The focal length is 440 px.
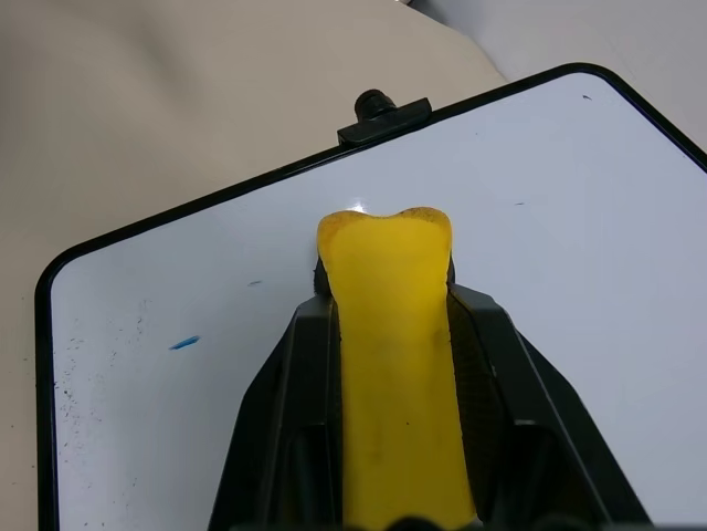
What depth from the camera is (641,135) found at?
0.128 m

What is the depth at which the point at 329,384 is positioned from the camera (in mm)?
68

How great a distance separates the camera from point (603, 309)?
0.354ft

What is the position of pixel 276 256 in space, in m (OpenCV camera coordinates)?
(-0.019, -0.002, 0.119)

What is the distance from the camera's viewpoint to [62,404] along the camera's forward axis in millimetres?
102

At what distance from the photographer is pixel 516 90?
139mm

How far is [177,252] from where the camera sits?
0.393 ft

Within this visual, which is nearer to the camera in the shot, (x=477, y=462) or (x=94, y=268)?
(x=477, y=462)

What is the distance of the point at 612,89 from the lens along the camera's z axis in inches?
5.37

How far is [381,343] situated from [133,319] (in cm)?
6.6

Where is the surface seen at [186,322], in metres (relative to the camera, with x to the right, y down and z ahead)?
(-0.041, 0.015, 0.111)

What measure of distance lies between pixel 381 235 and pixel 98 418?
3.10 inches

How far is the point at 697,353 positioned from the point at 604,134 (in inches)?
2.60

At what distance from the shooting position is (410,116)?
13.7 cm

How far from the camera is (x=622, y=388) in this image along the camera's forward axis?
9.9 cm

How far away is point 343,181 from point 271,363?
2.67 inches

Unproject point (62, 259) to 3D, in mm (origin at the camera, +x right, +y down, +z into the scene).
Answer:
(-79, -2, 120)

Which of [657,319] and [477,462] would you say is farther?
[657,319]

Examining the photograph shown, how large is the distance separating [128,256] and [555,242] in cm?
11.6

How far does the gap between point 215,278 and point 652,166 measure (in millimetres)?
126

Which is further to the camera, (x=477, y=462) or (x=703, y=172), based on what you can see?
(x=703, y=172)
